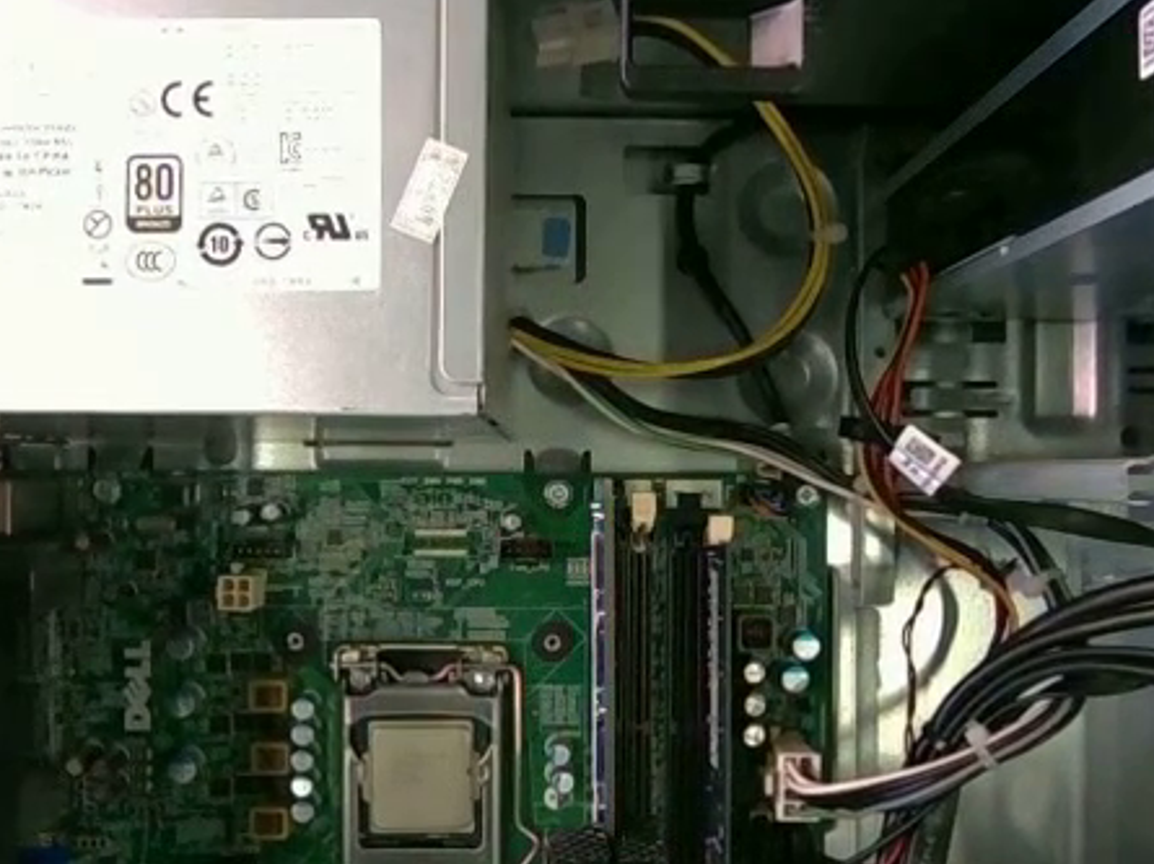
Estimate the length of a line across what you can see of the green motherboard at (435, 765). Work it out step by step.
Actual size ≈ 20.4 cm
Edges: (50, 765), (758, 765)
Size in pixels = 758 - 50 = 708 px
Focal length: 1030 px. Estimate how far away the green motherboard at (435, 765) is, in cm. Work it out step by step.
Distance from the camera = focal length * actual size / size in pixels = 1030 * 20.4 / 708 = 29.7 cm
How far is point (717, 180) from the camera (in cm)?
31.1
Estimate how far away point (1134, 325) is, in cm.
30.5
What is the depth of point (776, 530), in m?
0.300
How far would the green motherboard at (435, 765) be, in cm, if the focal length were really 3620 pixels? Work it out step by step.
Distance from the camera = focal length * actual size / size in pixels = 3620 * 20.4 / 708 = 104.3 cm
